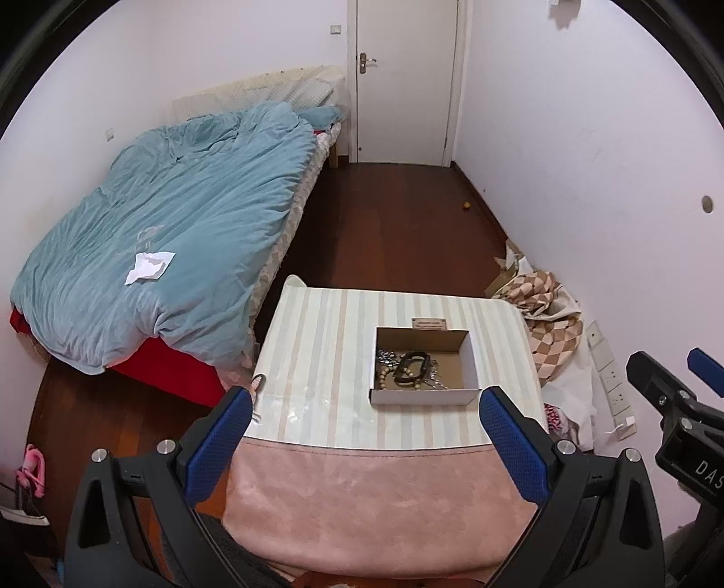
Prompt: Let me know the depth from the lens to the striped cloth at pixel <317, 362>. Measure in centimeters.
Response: About 51.8 cm.

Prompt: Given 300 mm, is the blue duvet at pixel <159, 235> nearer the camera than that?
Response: no

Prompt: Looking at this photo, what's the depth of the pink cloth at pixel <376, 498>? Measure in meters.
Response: Close to 0.358 m.

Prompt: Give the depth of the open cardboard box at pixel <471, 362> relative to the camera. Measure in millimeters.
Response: Estimated at 456 mm.

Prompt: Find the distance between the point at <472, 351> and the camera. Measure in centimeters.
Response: Estimated at 45.7 cm.

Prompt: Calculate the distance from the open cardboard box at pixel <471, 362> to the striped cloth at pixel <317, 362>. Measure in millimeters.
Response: Just about 284 mm.

